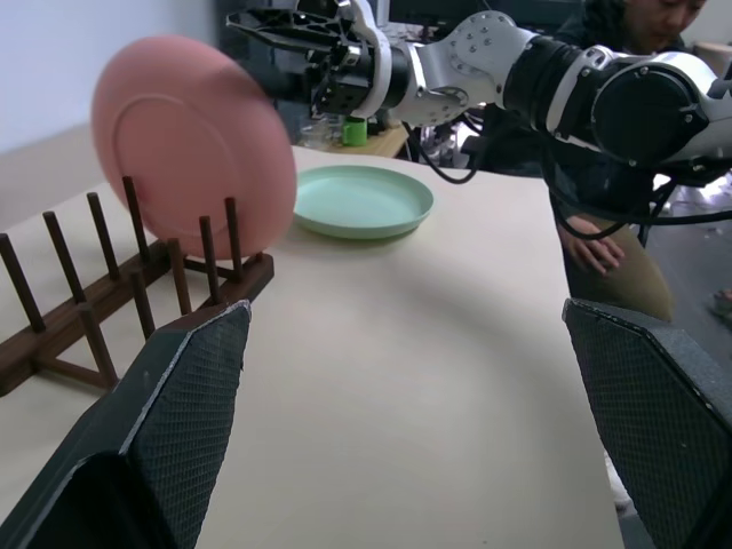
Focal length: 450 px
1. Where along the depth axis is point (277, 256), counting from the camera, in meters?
It's 0.471 meters away.
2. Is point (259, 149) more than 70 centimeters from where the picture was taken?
No.
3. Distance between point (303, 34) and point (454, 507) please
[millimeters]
They're about 322 millimeters apart.
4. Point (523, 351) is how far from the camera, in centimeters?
Roughly 36.7 centimeters from the viewpoint.
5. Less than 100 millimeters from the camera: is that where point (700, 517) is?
Yes.
